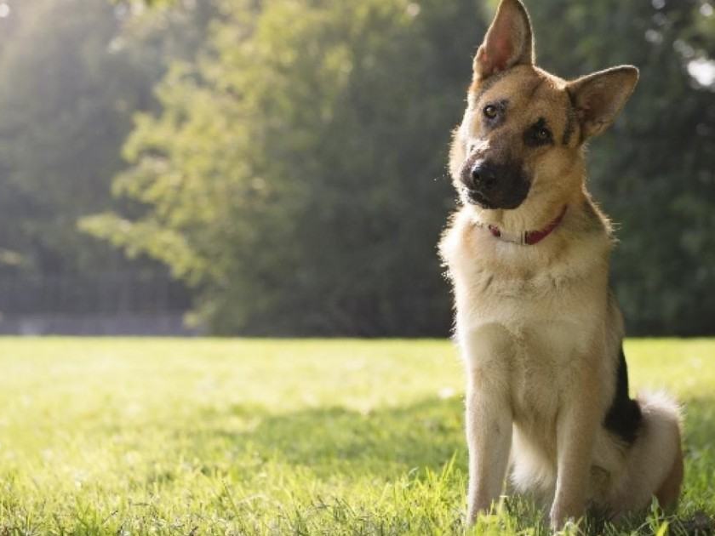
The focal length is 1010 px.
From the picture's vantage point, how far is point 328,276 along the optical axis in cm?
3187

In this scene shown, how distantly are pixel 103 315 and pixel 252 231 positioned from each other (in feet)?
58.7

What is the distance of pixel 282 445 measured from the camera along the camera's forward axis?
6.65 meters

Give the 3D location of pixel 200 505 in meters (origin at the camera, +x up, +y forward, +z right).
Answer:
(-1.00, 4.27, -0.66)

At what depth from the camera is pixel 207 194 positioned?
32.1 m

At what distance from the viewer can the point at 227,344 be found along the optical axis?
67.0 feet

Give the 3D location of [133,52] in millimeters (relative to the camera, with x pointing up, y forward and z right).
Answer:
(9722, 46101, -10087)

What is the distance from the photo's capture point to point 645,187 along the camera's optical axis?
26.2 metres

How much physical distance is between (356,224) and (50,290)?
73.7 ft

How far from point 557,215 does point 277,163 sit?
2723 centimetres

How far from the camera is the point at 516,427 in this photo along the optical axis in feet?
13.5

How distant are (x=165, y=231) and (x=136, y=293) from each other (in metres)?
13.1

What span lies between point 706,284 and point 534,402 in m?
22.7

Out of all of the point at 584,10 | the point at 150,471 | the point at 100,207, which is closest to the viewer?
the point at 150,471

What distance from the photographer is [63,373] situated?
14.1 m

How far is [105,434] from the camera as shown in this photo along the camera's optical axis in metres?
7.54

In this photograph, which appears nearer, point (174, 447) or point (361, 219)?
point (174, 447)

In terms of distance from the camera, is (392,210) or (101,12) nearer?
(392,210)

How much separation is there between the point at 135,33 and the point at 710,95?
2846cm

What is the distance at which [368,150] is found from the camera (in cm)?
3044

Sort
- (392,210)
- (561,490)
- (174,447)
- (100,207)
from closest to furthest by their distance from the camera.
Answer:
(561,490)
(174,447)
(392,210)
(100,207)

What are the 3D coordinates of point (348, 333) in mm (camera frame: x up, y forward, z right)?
(-2096, 32587, -283)

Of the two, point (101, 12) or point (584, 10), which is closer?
point (584, 10)
